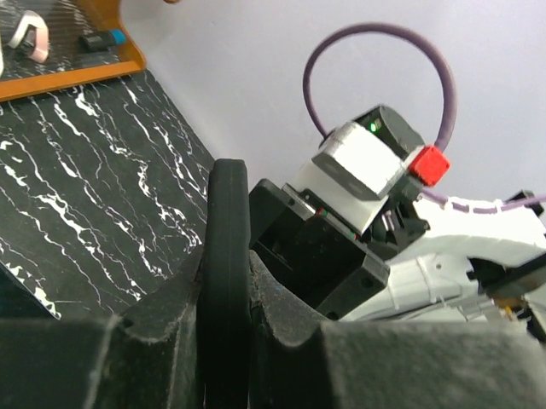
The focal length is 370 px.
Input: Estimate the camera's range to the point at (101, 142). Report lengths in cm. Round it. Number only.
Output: 52
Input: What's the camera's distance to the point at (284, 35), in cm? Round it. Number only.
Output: 68
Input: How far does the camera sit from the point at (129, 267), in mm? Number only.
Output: 458
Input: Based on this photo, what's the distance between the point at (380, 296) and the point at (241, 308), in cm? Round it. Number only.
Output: 49
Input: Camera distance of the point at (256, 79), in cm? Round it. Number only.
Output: 73
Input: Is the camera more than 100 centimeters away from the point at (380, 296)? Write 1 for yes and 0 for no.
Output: 0
